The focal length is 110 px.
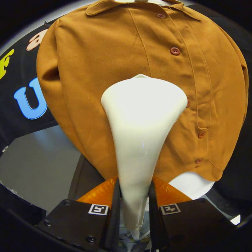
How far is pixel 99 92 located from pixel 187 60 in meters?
0.14

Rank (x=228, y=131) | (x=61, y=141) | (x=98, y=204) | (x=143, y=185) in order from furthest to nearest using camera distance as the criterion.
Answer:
(x=61, y=141) > (x=228, y=131) > (x=143, y=185) > (x=98, y=204)

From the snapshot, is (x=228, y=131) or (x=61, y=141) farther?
(x=61, y=141)

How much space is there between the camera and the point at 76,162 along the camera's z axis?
0.17m

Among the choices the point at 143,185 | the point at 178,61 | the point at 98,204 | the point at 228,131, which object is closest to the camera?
the point at 98,204

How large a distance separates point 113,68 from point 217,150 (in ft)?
0.91

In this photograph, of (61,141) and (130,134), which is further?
(61,141)

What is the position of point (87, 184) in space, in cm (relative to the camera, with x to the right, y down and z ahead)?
(-6.8, 11.1, 16.1)

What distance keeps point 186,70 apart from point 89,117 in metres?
0.17

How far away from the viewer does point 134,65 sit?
0.456 feet

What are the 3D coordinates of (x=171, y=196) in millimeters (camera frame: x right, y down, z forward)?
(41, 74, 80)

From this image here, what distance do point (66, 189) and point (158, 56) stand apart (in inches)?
9.88

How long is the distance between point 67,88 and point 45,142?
0.724 feet

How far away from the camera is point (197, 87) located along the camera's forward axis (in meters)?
0.15

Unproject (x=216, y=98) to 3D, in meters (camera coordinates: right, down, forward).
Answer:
(0.161, -0.061, 0.155)

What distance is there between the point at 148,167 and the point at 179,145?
0.10 metres

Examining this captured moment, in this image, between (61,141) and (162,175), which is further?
(61,141)

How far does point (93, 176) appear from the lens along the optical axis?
19.3cm

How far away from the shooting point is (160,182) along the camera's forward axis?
11.1cm

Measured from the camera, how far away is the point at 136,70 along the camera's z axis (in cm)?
14.2

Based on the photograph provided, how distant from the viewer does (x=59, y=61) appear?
12.7cm

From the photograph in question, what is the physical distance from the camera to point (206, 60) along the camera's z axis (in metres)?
0.12

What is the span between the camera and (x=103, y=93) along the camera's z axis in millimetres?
149
